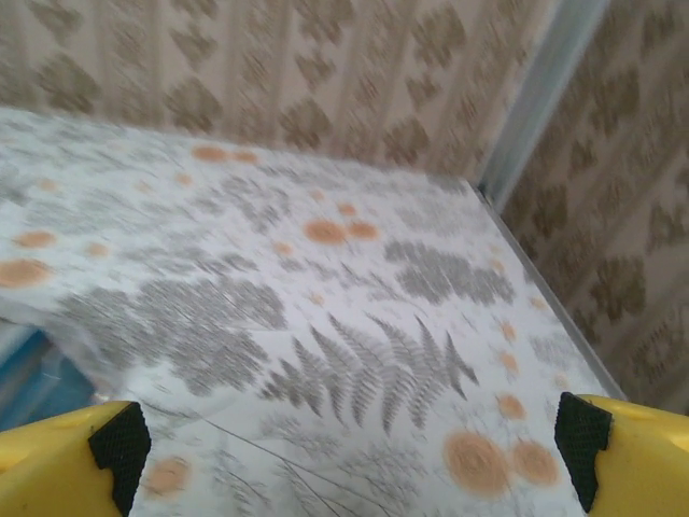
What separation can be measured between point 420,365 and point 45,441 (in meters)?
0.261

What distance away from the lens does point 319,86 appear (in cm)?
52.6

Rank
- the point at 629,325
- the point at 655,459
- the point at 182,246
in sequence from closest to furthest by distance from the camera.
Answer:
the point at 655,459, the point at 182,246, the point at 629,325

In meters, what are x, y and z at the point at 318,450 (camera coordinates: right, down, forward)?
(-0.017, 0.110, 0.239)

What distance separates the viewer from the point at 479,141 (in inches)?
23.53

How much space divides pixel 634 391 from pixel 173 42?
0.597 meters

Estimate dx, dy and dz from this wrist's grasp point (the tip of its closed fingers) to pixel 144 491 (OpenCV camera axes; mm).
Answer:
(-100, 78, 110)

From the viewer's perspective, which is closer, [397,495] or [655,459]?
[655,459]

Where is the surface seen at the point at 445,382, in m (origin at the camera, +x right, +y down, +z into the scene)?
(0.069, 0.089, 0.298)

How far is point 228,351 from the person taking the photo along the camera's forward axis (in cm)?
27.9

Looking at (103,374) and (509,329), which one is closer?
(103,374)

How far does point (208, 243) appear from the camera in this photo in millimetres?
360

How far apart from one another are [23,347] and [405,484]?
205mm

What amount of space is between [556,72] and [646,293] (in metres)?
0.294

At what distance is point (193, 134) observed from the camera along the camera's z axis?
0.542 m

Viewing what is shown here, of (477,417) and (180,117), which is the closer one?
(477,417)

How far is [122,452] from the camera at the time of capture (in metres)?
0.084

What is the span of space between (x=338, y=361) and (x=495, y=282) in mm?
197

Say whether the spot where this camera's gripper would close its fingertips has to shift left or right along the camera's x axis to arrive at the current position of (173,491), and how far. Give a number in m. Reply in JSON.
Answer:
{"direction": "left", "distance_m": 0.087}

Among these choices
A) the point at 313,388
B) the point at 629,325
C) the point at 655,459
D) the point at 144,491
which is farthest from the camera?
the point at 629,325

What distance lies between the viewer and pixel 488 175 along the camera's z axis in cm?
61.7

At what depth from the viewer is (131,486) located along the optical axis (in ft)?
0.288

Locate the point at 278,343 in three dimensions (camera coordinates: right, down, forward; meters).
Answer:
(-0.048, 0.059, 0.293)

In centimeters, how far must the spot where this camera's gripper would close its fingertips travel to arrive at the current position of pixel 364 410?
18.4

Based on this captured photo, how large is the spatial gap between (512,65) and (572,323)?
0.332 m

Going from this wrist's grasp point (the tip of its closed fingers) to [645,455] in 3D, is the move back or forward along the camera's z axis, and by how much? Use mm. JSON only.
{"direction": "back", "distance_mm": 25}

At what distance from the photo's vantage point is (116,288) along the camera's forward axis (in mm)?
299
